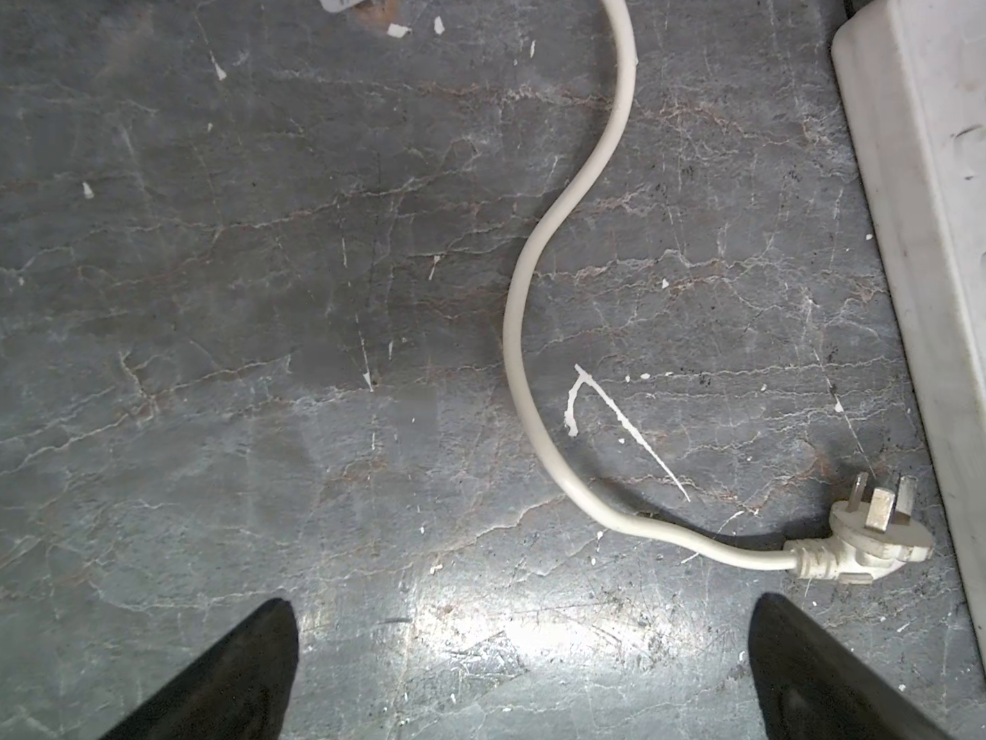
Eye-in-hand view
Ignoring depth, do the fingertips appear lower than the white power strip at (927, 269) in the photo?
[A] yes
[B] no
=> [A]
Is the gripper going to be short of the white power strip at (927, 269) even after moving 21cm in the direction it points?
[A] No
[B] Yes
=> [A]
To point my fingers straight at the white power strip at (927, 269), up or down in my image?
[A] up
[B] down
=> [A]
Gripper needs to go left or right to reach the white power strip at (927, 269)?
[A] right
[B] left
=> [A]
